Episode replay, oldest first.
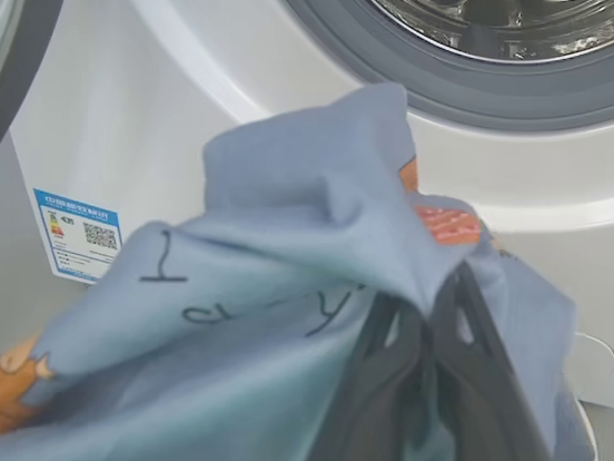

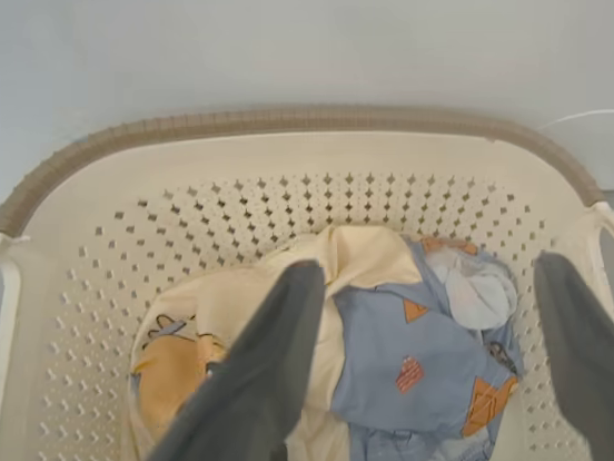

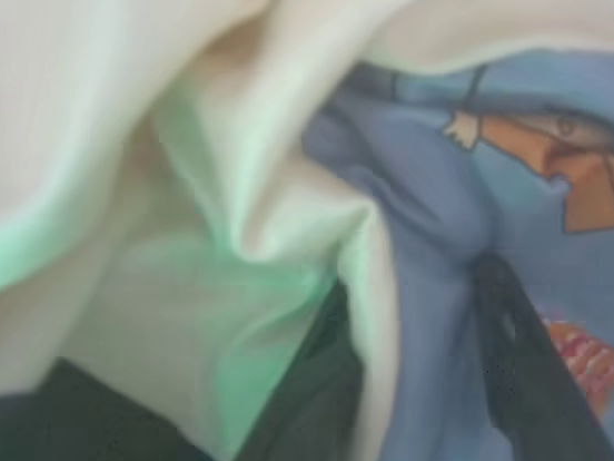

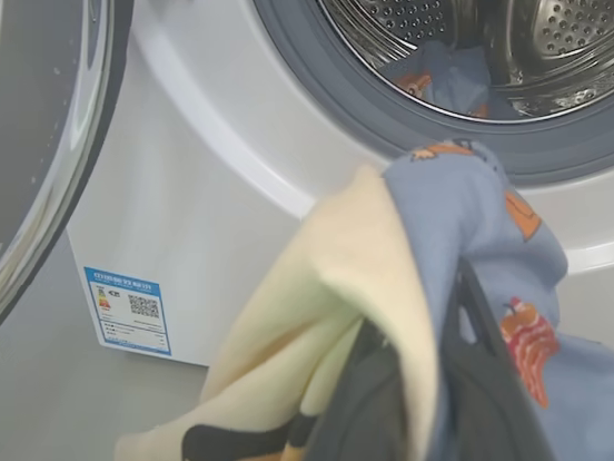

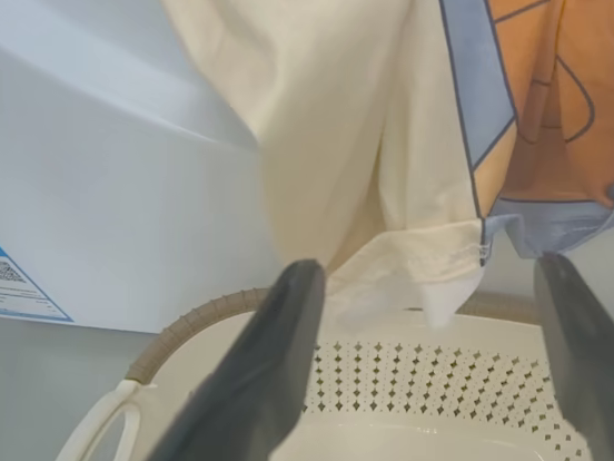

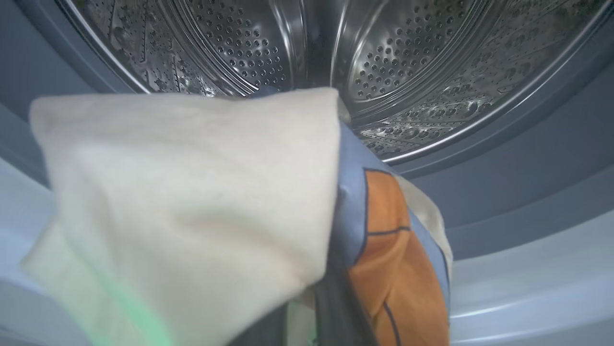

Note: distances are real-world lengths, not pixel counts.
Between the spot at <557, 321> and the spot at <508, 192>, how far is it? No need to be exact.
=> 4 inches
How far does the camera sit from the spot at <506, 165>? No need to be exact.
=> 4 inches
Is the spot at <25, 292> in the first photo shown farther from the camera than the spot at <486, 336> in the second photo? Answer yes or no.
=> yes
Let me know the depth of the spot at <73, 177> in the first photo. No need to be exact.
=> 17 inches
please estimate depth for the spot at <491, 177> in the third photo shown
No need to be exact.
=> 3 inches
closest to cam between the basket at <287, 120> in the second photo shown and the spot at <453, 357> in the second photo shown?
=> the basket at <287, 120> in the second photo shown
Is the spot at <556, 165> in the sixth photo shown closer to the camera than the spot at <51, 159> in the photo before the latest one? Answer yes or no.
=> yes
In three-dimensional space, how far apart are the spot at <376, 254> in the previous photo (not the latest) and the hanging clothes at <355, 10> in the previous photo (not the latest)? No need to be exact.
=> 4 inches
